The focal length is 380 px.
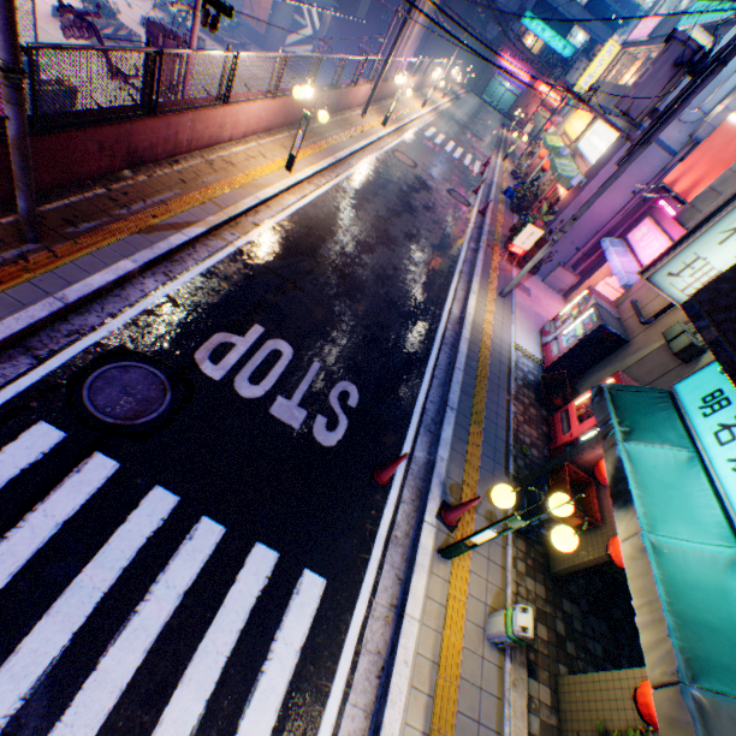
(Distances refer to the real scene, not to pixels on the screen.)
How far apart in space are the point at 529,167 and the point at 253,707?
30855 millimetres

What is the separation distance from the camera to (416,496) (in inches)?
262

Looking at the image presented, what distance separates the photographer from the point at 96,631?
152 inches

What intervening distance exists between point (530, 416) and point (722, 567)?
583cm

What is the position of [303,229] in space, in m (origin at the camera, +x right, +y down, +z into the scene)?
(-1.71, -3.70, 10.23)

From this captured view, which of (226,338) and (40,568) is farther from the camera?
(226,338)

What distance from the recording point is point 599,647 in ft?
20.7

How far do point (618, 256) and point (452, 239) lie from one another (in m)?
5.77

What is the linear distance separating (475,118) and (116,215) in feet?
138

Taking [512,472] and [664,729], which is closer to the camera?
[664,729]

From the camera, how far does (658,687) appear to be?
10.6ft

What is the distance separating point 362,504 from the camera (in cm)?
608

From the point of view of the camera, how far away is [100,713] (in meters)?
3.55

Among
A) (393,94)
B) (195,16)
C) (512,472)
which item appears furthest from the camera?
(393,94)

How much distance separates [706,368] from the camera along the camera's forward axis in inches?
209

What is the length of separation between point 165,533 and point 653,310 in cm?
1164

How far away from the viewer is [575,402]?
9.13m

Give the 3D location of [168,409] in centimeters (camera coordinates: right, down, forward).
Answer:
(-284, 59, 555)

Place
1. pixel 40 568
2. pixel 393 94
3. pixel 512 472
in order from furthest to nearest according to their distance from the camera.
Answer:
pixel 393 94, pixel 512 472, pixel 40 568

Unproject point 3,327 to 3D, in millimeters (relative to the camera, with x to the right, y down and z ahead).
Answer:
(-4650, -516, 4961)

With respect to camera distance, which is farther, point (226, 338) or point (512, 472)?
point (512, 472)

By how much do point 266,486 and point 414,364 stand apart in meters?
4.56

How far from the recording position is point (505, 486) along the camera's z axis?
4.67 m
